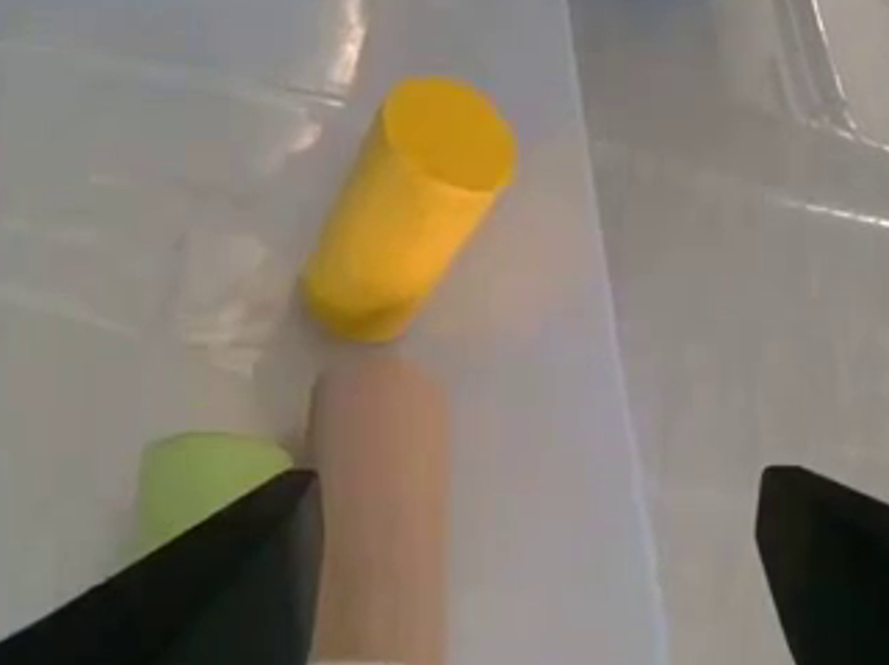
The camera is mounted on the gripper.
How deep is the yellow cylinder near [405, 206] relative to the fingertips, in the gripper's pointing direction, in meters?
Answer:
~0.085m
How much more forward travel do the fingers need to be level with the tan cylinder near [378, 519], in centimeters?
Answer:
~5.4cm
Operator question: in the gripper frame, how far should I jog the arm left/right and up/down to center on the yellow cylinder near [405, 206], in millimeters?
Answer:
left by 18mm, up by 24mm
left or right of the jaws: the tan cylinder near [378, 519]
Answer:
left
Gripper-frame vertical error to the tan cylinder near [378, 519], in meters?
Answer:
down by 0.029m
